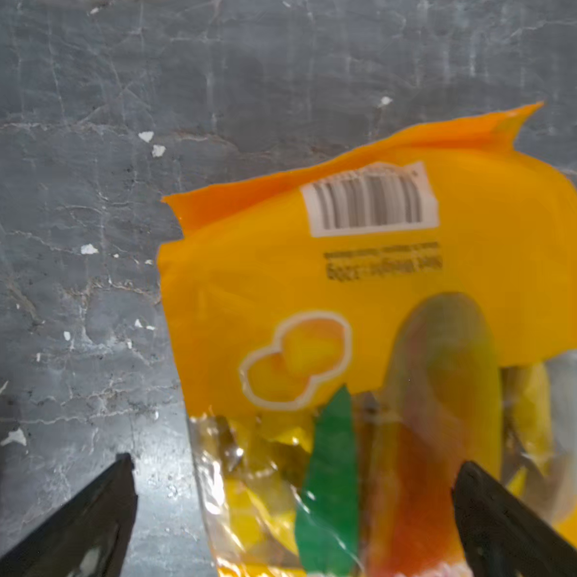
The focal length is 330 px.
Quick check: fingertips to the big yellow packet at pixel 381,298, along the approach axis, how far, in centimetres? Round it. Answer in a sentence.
Projected onto the approach axis, the distance from the fingertips to the big yellow packet at pixel 381,298 comes to 3 centimetres.

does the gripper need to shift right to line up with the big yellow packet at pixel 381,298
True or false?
True.

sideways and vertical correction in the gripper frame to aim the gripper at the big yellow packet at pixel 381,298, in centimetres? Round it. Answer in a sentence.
It's 3 centimetres right and 4 centimetres up in the gripper's frame.

